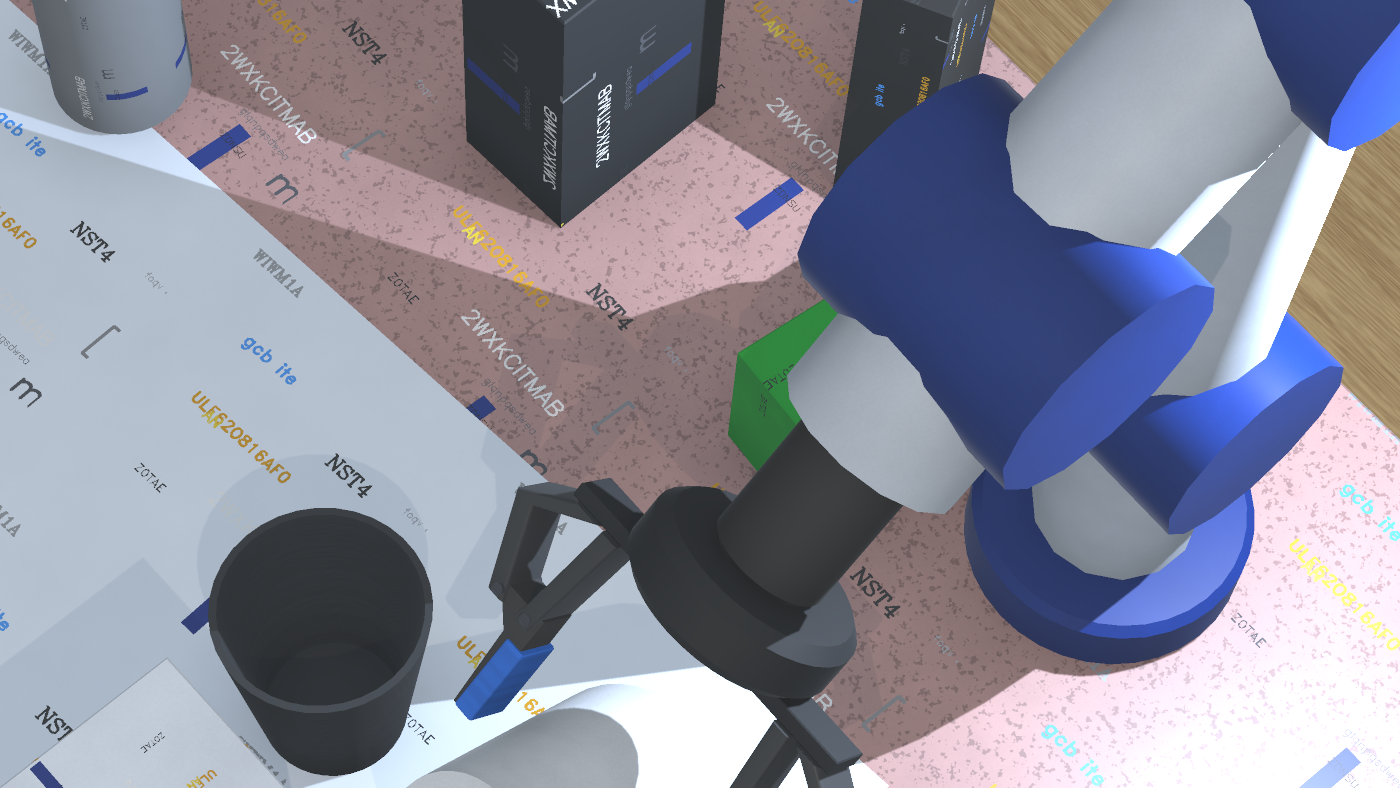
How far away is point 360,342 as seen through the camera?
1.421m

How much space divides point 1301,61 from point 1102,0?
155.4 centimetres

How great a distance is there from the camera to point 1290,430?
125.1 centimetres

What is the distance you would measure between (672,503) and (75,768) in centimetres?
23.2

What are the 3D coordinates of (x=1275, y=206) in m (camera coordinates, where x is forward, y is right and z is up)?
(1.084, 0.190, 0.062)

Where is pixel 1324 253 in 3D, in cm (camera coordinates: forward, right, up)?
(241.5, 45.9, 10.3)

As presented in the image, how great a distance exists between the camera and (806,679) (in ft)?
3.527

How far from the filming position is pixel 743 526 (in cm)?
107.4

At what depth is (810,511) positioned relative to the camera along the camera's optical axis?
1.061 metres

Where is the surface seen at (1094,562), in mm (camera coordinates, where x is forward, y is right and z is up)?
(1339, 161, -69)

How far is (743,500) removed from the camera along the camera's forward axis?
1079mm

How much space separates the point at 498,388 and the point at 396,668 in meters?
0.142

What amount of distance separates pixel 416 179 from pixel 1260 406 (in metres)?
0.435

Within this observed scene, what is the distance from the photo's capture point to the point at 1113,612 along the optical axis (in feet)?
4.400

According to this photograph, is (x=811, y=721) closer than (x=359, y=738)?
Yes

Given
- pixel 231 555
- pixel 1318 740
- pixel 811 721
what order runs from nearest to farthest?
pixel 811 721 < pixel 231 555 < pixel 1318 740

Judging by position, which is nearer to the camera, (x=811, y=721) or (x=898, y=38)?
(x=811, y=721)

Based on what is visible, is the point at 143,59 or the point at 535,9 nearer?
the point at 535,9

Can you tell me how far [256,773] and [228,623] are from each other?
0.468ft

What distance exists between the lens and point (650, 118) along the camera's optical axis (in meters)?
1.441

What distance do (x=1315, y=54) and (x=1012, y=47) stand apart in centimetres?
152.7

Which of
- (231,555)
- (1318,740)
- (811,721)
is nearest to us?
(811,721)

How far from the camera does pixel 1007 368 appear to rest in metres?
0.997
